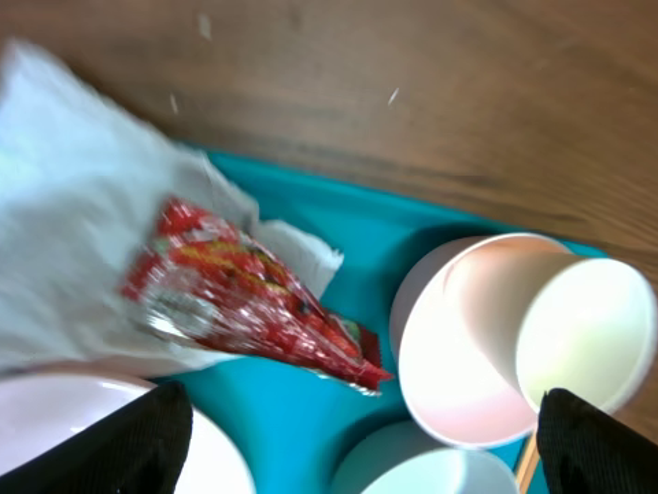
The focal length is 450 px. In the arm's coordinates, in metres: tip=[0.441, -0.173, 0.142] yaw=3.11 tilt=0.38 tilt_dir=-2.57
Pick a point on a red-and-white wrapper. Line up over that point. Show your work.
Red-and-white wrapper: pixel (250, 294)
Where the gripper would land: (282, 259)
Gap right in the image ≈ -0.016 m
Gap up in the image ≈ -0.013 m
Image right, in the arm's axes = (cos(yaw), sin(yaw)) = (cos(3.11), sin(3.11)) = (-1.000, 0.032)
Image up, in the arm's axes = (-sin(yaw), cos(yaw)) = (-0.032, -1.000)
Move = gap right * image right + gap up * image up = -0.016 * (-1.000, 0.032) + (-0.013) * (-0.032, -1.000) = (0.016, 0.012) m
Goal = tip + move = (0.441, -0.173) + (0.016, 0.012) = (0.457, -0.161) m
Length of the move = sqrt(0.016^2 + 0.012^2) = 0.02000 m
Lined up before the move (within 0.02 m)? 0.02000 >= 0.02, so no
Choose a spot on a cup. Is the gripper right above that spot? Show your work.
Cup: pixel (588, 336)
Where the gripper would land: (282, 259)
Gap right in the image ≈ 0.123 m
Gap up in the image ≈ -0.027 m
Image right, in the arm's axes = (cos(yaw), sin(yaw)) = (cos(3.11), sin(3.11)) = (-1.000, 0.032)
Image up, in the arm's axes = (-sin(yaw), cos(yaw)) = (-0.032, -1.000)
Move = gap right * image right + gap up * image up = 0.123 * (-1.000, 0.032) + (-0.027) * (-0.032, -1.000) = (-0.122, 0.031) m
Goal = tip + move = (0.441, -0.173) + (-0.122, 0.031) = (0.319, -0.142) m
Length of the move = sqrt((-0.122)^2 + 0.031^2) = 0.126 m
Lined up (within 0.02 m)? 0.126 >= 0.02, so no
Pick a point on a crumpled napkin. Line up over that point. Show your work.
Crumpled napkin: pixel (51, 220)
Where the gripper would land: (282, 259)
Gap right in the image ≈ -0.097 m
Gap up in the image ≈ 0.020 m
Image right, in the arm's axes = (cos(yaw), sin(yaw)) = (cos(3.11), sin(3.11)) = (-1.000, 0.032)
Image up, in the arm's axes = (-sin(yaw), cos(yaw)) = (-0.032, -1.000)
Move = gap right * image right + gap up * image up = -0.097 * (-1.000, 0.032) + 0.020 * (-0.032, -1.000) = (0.096, -0.023) m
Goal = tip + move = (0.441, -0.173) + (0.096, -0.023) = (0.537, -0.196) m
Length of the move = sqrt(0.096^2 + (-0.023)^2) = 0.099 m
Lined up before the move (within 0.02 m)? 0.099 >= 0.02, so no
